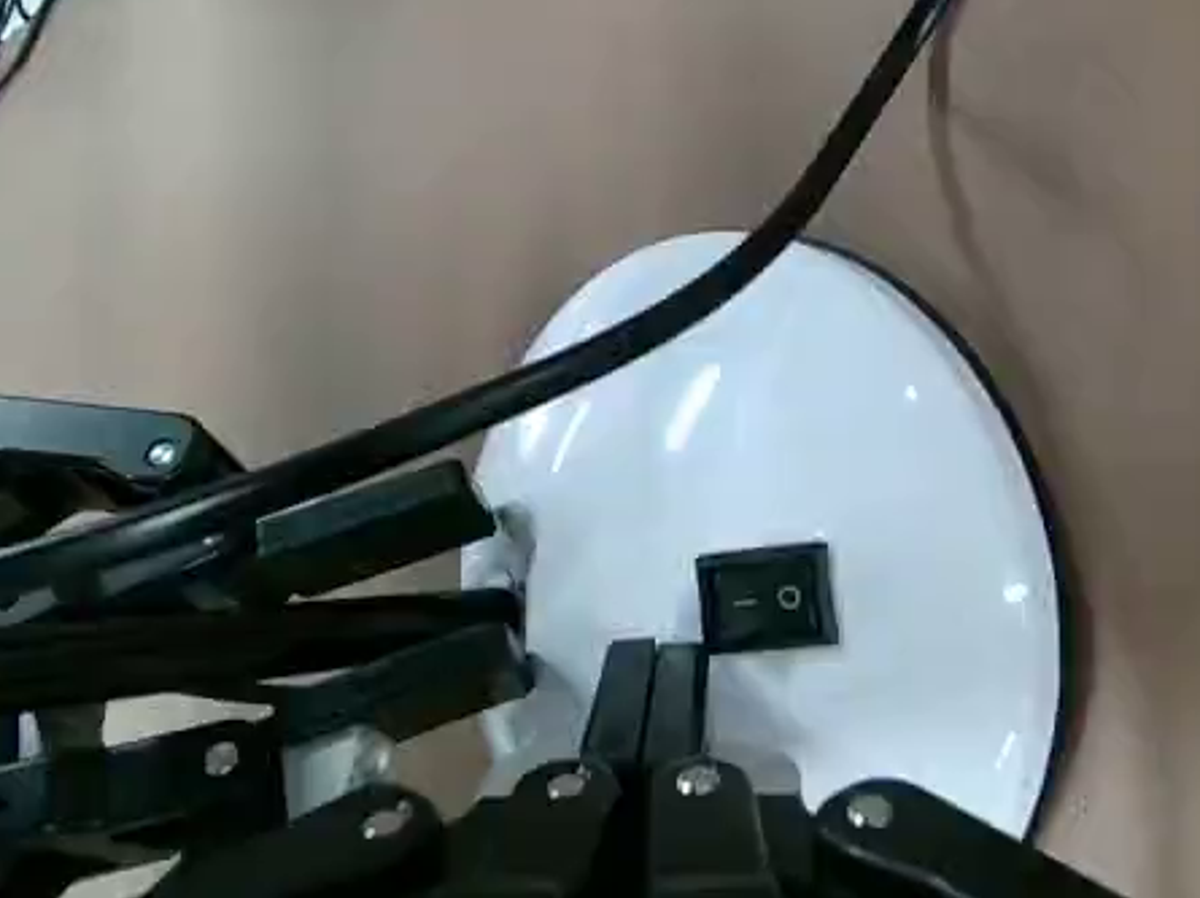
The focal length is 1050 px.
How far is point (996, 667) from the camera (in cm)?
15.4
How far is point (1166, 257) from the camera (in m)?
0.150
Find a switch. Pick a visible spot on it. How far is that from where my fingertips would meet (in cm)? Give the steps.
Where the fingertips would meet: at (666, 691), depth: about 15.6 cm
Switch: at (769, 600), depth: about 17.6 cm
Forward = object depth - fingertip depth = 17.6 - 15.6 = 2.0 cm
Right of the fingertips: about 1.6 cm
Down from the fingertips: about -0.8 cm
Total distance = sqrt(forward^2 + right^2 + down^2) = sqrt(2.0^2 + 1.6^2 + (-0.8)^2) = 2.7 cm
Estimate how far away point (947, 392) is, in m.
0.164
